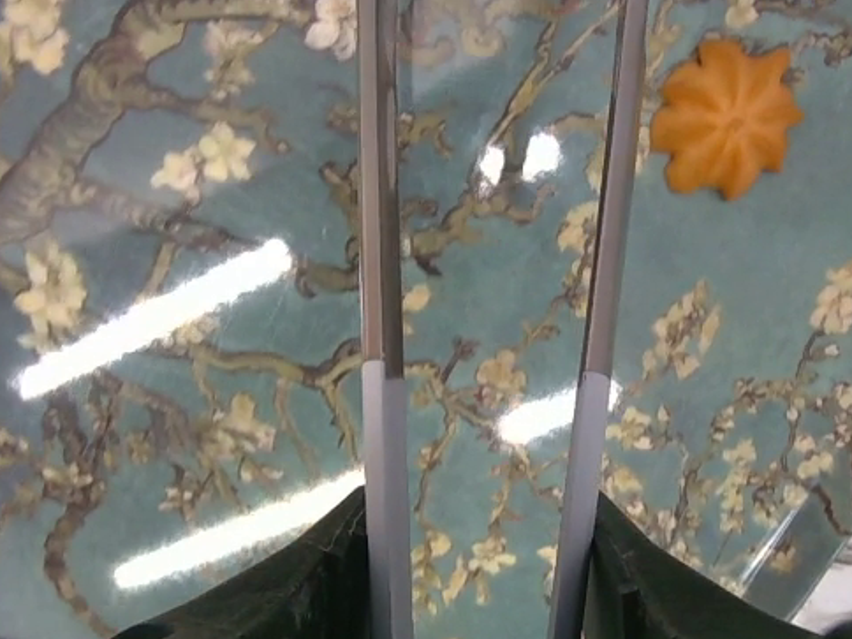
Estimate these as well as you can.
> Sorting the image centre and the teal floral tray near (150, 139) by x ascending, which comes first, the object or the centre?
The object
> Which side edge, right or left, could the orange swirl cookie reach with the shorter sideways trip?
Right
